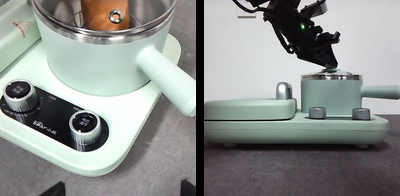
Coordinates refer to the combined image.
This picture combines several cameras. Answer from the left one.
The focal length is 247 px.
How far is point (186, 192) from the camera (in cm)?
11.1
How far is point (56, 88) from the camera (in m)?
0.309
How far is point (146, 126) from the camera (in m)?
0.356
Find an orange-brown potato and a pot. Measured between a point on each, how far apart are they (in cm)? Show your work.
Orange-brown potato: at (102, 12), depth ~ 27.7 cm
Pot: at (102, 60), depth ~ 25.9 cm
Gap across the image ~ 5.8 cm
Depth gap = 27.7 - 25.9 = 1.8 cm
Total distance = sqrt(gap across the image**2 + depth gap**2) = sqrt(5.8**2 + 1.8**2) = 6.1 cm
